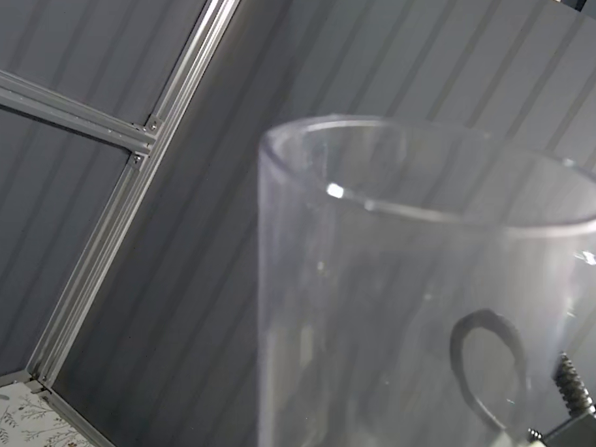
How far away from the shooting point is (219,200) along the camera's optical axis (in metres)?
0.777

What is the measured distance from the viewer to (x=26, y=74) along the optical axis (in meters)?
0.587

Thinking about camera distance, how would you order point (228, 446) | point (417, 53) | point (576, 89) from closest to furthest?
point (576, 89), point (417, 53), point (228, 446)

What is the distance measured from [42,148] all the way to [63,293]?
294 mm

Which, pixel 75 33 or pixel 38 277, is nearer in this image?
pixel 75 33

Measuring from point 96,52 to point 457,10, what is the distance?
0.520 metres

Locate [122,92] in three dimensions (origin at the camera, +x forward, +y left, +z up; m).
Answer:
(0.723, 0.266, 0.184)

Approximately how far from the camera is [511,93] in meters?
0.628

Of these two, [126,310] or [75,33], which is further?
[126,310]

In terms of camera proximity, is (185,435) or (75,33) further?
(185,435)

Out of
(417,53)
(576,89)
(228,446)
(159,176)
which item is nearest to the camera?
(576,89)

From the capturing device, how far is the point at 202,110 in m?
0.798

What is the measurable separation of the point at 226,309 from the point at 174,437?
0.789 feet

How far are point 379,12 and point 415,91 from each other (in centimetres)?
13.1

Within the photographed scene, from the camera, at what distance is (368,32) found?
0.707 metres

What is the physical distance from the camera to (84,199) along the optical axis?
77.1 cm

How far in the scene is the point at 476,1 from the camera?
0.653 meters

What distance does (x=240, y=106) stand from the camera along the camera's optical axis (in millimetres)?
774

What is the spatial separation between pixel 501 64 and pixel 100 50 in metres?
0.569

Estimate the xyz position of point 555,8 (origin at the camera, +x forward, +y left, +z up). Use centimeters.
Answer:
(61.4, -36.6, 28.2)

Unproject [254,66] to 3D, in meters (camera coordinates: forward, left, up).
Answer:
(0.769, 0.069, 0.243)

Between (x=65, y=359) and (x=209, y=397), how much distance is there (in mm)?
313

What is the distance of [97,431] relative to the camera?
79.3 centimetres
